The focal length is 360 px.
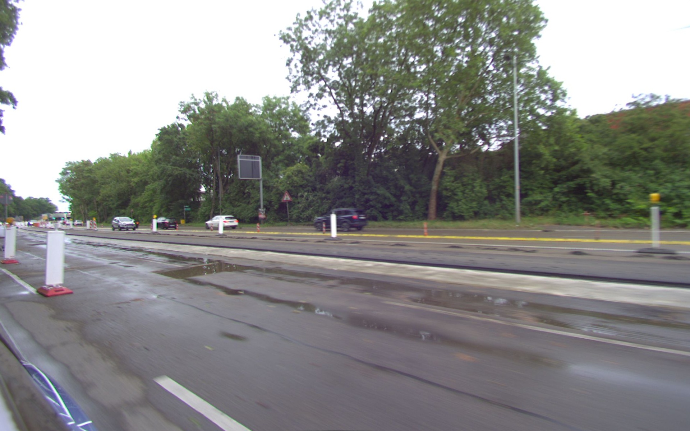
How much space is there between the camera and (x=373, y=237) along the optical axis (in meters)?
20.0

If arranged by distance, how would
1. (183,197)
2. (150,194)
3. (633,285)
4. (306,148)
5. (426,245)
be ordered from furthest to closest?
(150,194) → (183,197) → (306,148) → (426,245) → (633,285)

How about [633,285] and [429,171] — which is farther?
[429,171]

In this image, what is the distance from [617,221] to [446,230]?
358 inches

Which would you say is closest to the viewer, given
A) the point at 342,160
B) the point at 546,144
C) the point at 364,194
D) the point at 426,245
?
the point at 426,245

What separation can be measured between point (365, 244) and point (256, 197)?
85.4ft

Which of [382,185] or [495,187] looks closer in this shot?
[495,187]

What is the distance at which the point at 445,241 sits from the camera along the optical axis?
16.2m

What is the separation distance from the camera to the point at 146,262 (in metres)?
12.5

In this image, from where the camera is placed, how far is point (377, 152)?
34613mm

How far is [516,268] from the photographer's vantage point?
8.32 metres

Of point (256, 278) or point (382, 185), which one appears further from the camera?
point (256, 278)

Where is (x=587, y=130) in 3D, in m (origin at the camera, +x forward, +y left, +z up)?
(24.40, -16.83, 5.54)

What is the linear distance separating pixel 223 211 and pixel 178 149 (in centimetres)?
1625

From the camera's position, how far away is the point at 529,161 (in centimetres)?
2372

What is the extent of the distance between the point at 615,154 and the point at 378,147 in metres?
17.8

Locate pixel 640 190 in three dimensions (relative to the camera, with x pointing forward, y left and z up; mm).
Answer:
(19873, -16667, 1257)

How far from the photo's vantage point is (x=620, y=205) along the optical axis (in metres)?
19.9

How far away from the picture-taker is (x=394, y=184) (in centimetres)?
2920

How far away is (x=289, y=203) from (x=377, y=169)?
405 inches

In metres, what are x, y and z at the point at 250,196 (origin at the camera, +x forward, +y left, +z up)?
(42.97, 10.65, 2.06)

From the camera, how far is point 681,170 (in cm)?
1924

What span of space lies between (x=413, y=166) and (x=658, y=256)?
72.7 feet
